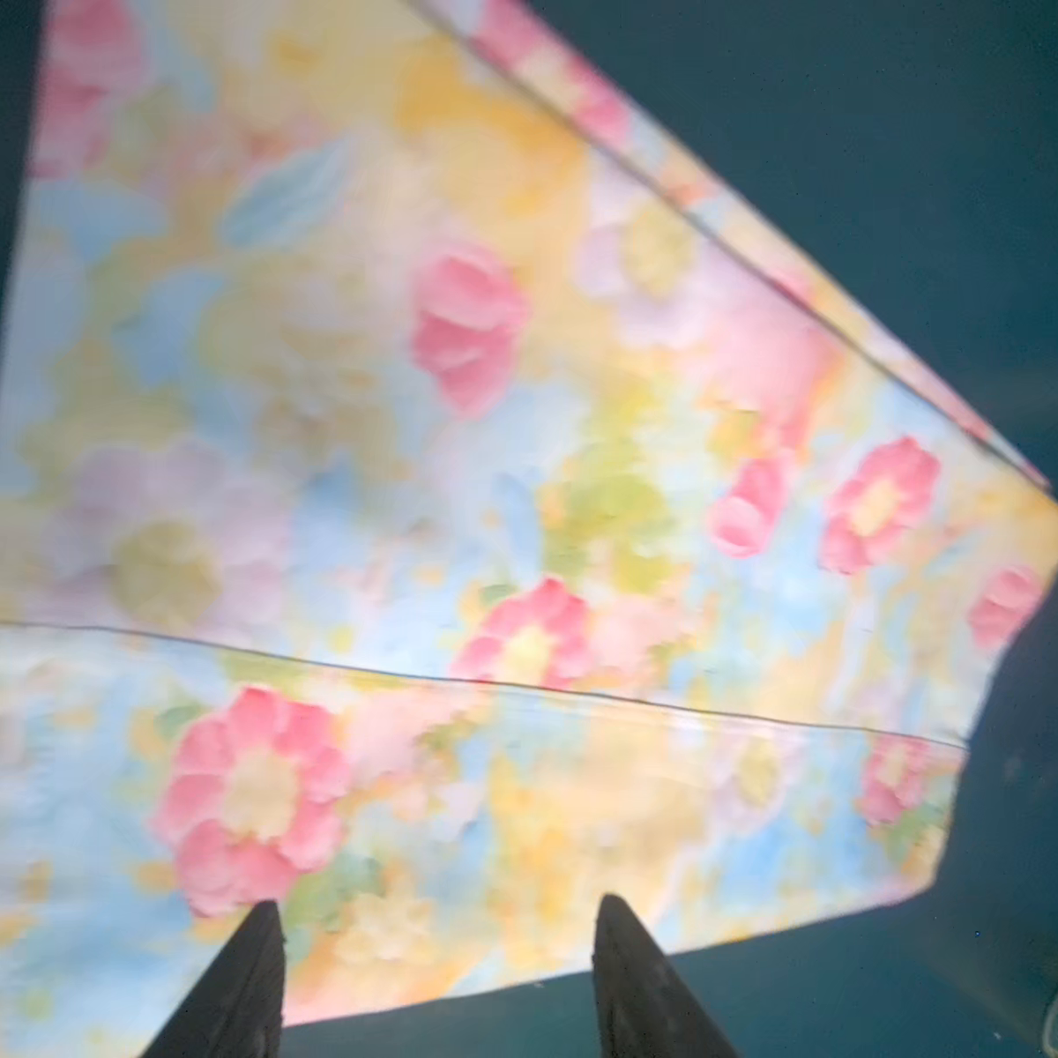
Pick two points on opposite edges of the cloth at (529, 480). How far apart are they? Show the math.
Actual span ≈ 25.9 cm
Edge pixels: (489, 987), (565, 47)
Apparent span = sqrt((565 - 489)^2 + (987 - 47)^2) = 943 px
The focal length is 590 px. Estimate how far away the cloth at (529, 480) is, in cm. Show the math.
Distance from the camera = focal length * actual span / apparent span = 590 * 25.9 / 943 = 16.2 cm
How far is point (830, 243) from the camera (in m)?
0.19
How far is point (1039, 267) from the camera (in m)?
0.24
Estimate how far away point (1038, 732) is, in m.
0.33
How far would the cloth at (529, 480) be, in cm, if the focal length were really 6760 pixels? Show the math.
Distance from the camera = focal length * actual span / apparent span = 6760 * 25.9 / 943 = 185.7 cm
